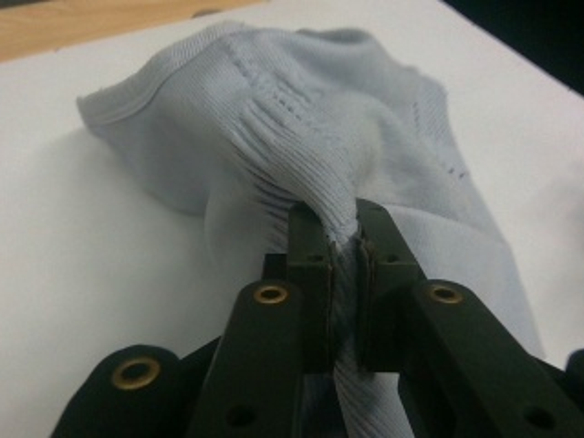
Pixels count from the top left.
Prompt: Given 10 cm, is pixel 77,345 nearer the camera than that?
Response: nope

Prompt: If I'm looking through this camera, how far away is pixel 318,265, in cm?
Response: around 8.0 cm

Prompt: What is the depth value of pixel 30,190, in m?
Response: around 0.224 m

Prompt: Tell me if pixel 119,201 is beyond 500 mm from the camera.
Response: nope

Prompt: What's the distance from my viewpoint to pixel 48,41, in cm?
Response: around 32.6 cm

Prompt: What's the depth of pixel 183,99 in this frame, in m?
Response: around 0.136 m

